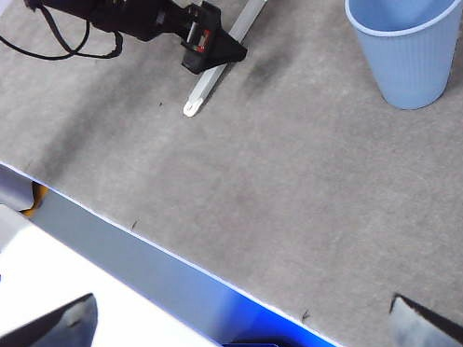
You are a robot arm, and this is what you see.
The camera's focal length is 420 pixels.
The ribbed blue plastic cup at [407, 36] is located 239 millimeters from the end effector's fingertips.
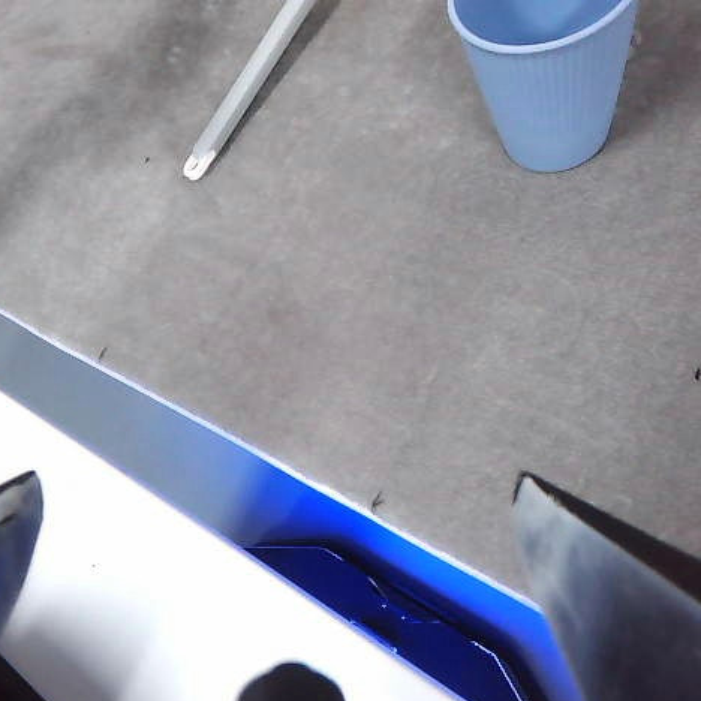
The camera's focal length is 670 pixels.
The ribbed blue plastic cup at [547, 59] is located 243 millimeters from the end effector's fingertips.
